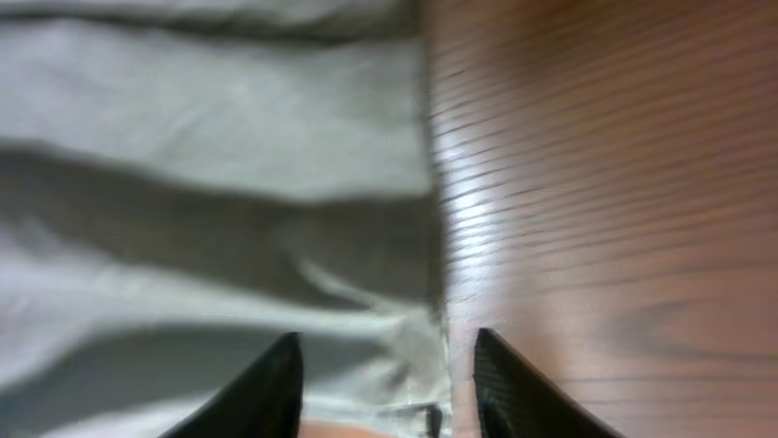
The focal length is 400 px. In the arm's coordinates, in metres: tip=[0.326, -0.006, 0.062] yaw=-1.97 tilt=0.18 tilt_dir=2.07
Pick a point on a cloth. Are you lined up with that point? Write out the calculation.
Cloth: at (216, 211)
Spot straight below the gripper: (408, 202)
Offset right in the image ~ -0.084 m
Offset up in the image ~ -0.012 m
Image right, in the arm's axes = (cos(yaw), sin(yaw)) = (cos(-1.97), sin(-1.97)) = (-0.389, -0.921)
Image up, in the arm's axes = (-sin(yaw), cos(yaw)) = (0.921, -0.389)
Move = offset right * image right + offset up * image up = -0.084 * (-0.389, -0.921) + (-0.012) * (0.921, -0.389) = (0.022, 0.082) m
New position = tip + move = (0.326, -0.006) + (0.022, 0.082) = (0.348, 0.076) m
Length of the move = sqrt(0.022**2 + 0.082**2) = 0.085 m
Lined up (within 0.02 m)? 0.085 >= 0.02, so no
